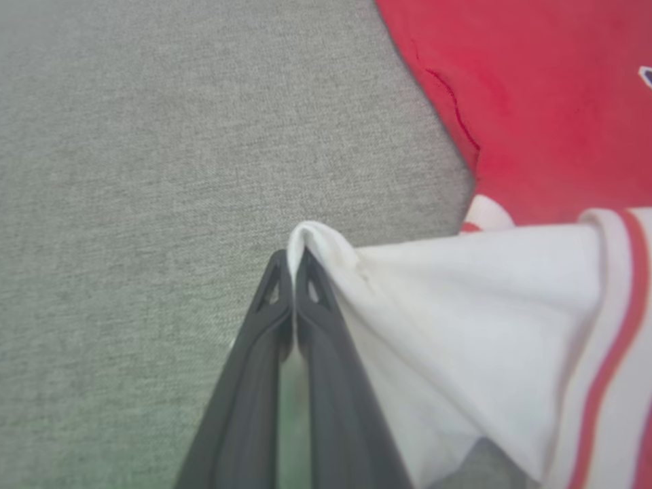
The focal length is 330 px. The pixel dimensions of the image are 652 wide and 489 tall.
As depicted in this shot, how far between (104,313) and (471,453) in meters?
0.12

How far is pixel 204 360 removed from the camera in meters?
0.10

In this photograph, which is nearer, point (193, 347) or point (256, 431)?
point (256, 431)

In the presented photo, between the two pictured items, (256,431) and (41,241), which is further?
(41,241)

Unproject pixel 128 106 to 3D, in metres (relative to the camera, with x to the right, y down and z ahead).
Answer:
(-0.092, -0.064, 0.147)

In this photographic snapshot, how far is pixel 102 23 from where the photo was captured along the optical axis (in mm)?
190

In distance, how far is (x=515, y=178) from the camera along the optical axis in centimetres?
11.6

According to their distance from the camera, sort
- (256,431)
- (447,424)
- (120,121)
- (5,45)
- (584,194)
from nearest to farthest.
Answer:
(256,431) → (447,424) → (584,194) → (120,121) → (5,45)

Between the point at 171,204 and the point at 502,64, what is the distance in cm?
15.4

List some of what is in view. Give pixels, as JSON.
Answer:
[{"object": "white sleeve", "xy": [462, 305]}]

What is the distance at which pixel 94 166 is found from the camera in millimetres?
130

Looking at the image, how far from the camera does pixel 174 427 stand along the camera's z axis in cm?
9.1

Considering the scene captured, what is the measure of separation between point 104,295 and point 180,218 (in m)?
0.04

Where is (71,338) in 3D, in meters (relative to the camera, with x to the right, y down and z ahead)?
(-0.081, 0.030, 0.101)

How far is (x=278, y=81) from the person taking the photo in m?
0.15

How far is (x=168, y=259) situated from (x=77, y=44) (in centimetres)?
16.8

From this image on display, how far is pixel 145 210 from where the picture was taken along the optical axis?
119 millimetres

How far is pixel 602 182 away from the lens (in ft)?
0.39
